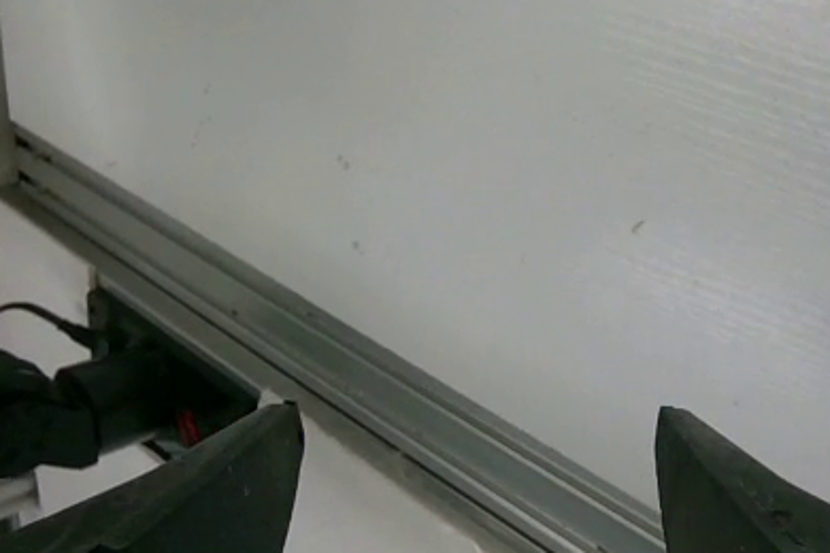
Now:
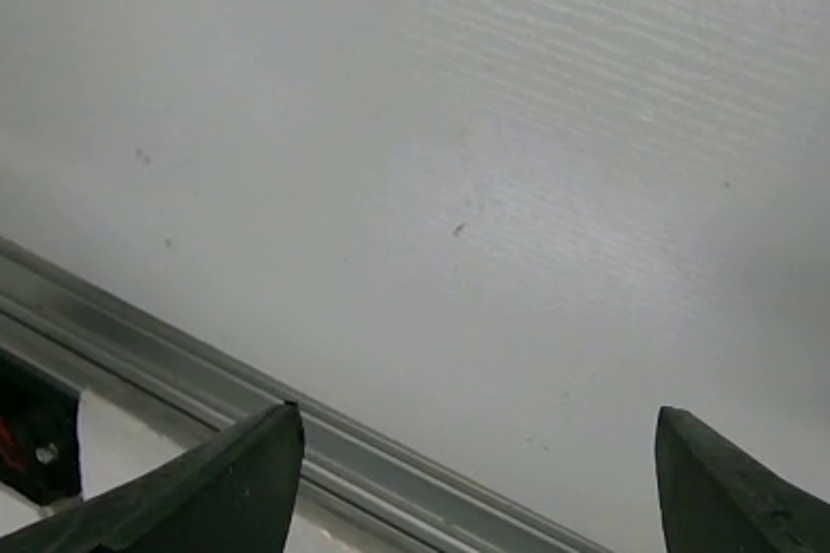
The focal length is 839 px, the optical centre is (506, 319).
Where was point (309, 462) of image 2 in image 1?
[466, 473]
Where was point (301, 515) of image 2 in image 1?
[453, 527]
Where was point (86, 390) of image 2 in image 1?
[266, 390]
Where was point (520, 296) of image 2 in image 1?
[693, 300]
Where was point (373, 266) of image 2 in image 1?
[548, 269]
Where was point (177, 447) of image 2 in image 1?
[342, 450]
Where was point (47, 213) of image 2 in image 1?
[254, 221]
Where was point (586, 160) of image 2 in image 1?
[772, 157]
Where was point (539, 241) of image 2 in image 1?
[717, 242]
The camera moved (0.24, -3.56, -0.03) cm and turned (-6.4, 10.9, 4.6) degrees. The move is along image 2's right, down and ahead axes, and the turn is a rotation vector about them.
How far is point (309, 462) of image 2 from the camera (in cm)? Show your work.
In image 1: (466, 473)
Lens distortion: small
Corrected for the turn = (466, 473) rotated by (6.4, -10.9, -4.6) degrees = (313, 389)
Shift in y = 389 - 462 = -73 px
Pixels from centre = 389 - 319 = 70 px
Depth = (focal length * move down - pixels from centre * move ahead) / shift = (839 * (-3.56) - 70 * (-0.03)) / (-73) = (-2986.84 - (-2.1)) / (-73) = -2984.74 / (-73) = 40.9 cm
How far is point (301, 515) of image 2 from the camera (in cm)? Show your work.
In image 1: (453, 527)
Lens distortion: small
Corrected for the turn = (453, 527) rotated by (6.4, -10.9, -4.6) degrees = (305, 444)
Shift in y = 444 - 515 = -71 px
Pixels from centre = 444 - 319 = 125 px
Depth = (focal length * move down - pixels from centre * move ahead) / shift = (839 * (-3.56) - 125 * (-0.03)) / (-71) = (-2986.84 - (-3.75)) / (-71) = -2983.09 / (-71) = 42.0 cm
